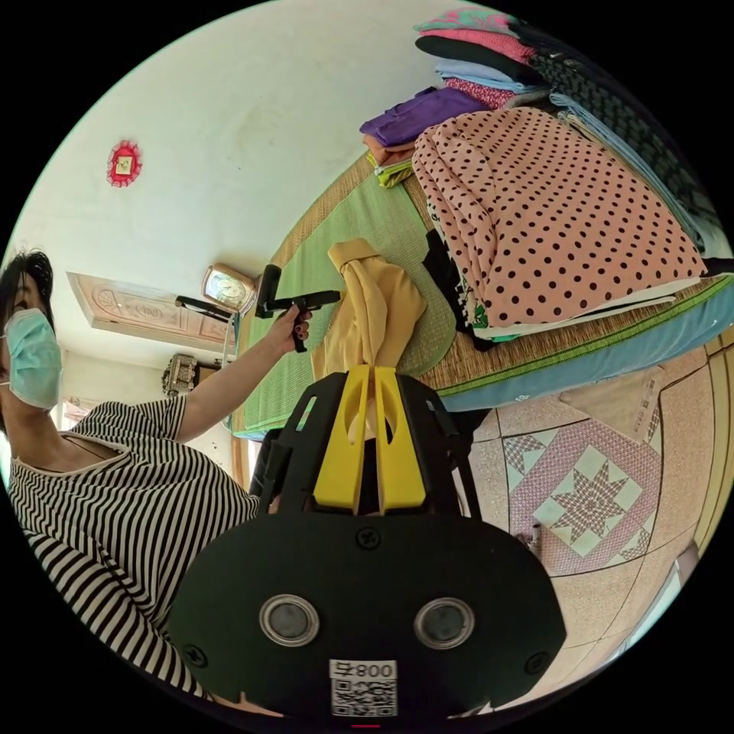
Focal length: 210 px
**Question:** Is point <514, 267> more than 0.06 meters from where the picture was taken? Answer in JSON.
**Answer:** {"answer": true}

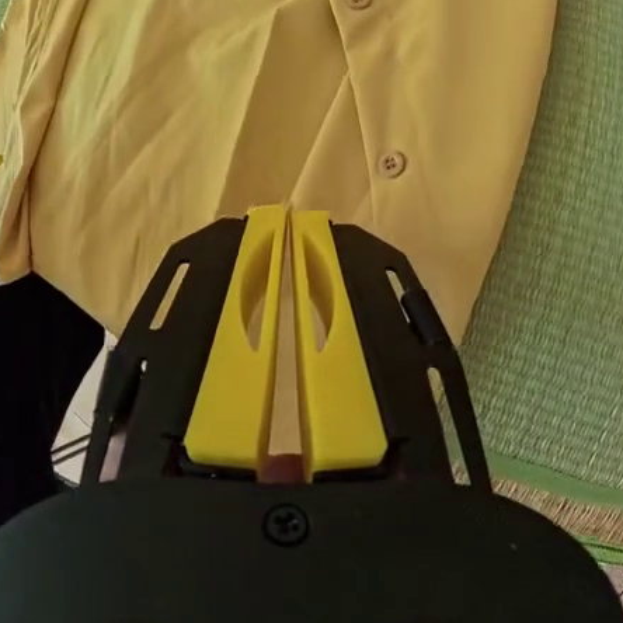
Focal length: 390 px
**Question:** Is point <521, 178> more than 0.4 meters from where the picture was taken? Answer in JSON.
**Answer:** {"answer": false}

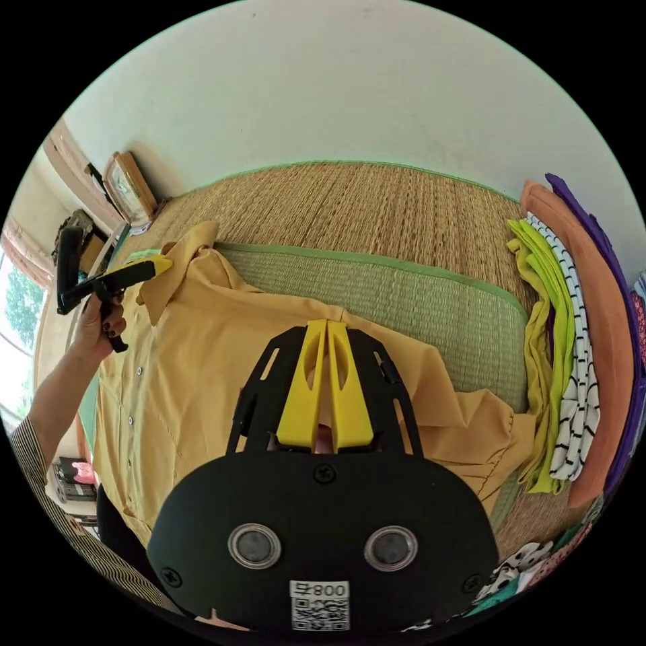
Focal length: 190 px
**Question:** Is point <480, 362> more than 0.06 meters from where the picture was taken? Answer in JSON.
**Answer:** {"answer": true}

